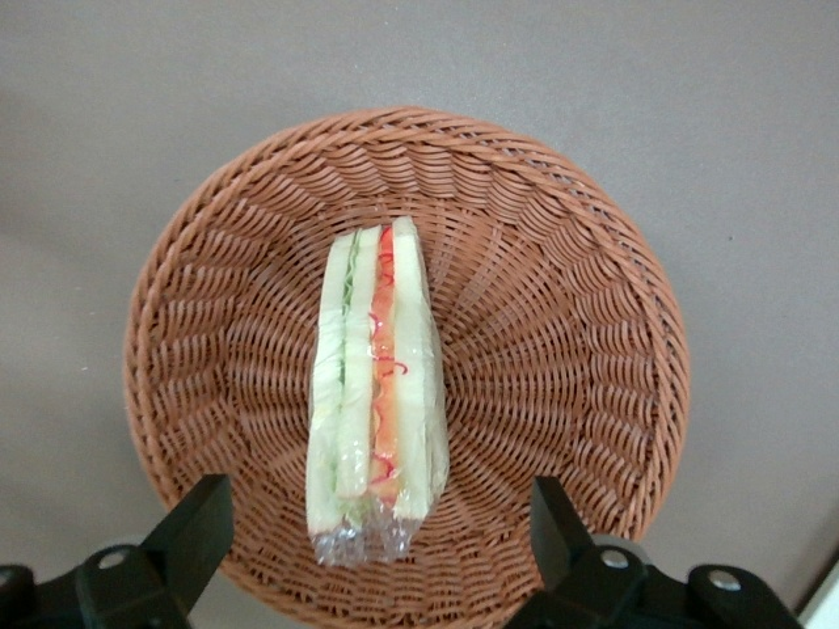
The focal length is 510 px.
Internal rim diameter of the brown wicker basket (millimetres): 268
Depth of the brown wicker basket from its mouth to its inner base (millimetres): 46
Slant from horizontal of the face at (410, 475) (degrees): 40
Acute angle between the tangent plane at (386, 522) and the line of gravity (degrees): 70
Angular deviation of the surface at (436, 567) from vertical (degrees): 33
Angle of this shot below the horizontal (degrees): 77
